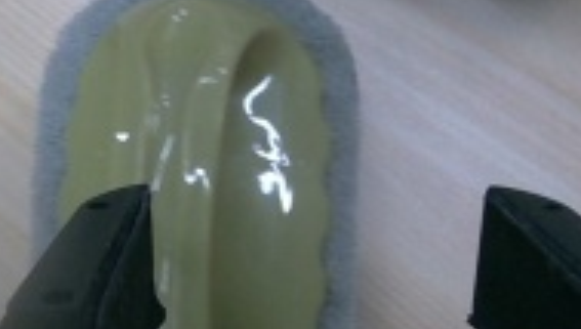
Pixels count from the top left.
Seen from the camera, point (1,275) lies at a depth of 18 cm.
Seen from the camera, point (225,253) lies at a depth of 14 cm.
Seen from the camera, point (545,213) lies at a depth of 9 cm.
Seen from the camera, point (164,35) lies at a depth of 14 cm.
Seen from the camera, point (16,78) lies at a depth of 19 cm.
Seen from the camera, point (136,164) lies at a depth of 13 cm.
